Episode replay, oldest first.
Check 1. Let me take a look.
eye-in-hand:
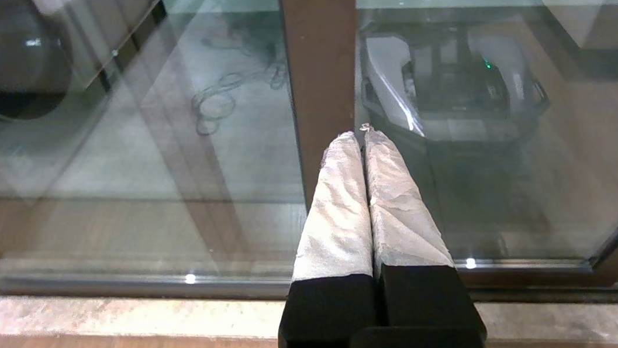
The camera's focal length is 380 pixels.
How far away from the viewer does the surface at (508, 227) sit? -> The depth is 0.81 m.
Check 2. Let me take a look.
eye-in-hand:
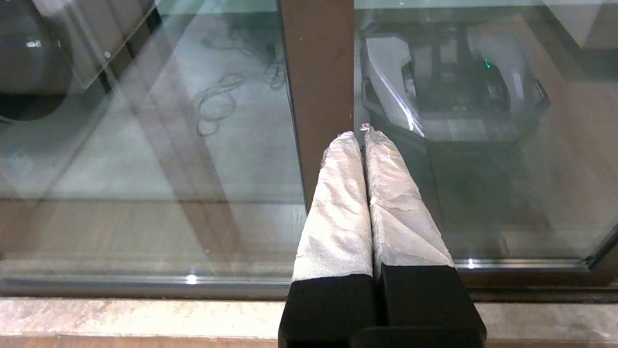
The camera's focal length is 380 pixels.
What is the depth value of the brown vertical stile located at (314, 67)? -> The depth is 0.45 m.
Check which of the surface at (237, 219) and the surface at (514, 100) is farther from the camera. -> I'd go with the surface at (237, 219).
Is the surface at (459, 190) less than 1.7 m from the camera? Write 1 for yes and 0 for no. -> 1
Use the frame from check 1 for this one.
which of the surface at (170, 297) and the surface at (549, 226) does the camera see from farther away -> The surface at (170, 297) sits farther back.
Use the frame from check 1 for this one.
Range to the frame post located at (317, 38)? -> It's roughly 0.42 m from the lens.
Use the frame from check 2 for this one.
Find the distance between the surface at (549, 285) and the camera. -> It's roughly 0.93 m from the lens.
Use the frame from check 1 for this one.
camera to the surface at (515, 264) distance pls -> Looks like 0.91 m.
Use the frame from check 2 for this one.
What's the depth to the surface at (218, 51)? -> Looks like 0.49 m.
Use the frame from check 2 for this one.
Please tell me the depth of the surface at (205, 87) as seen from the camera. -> I'd say 0.54 m.
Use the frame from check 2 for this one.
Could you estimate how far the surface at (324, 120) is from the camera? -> 0.52 m or so.
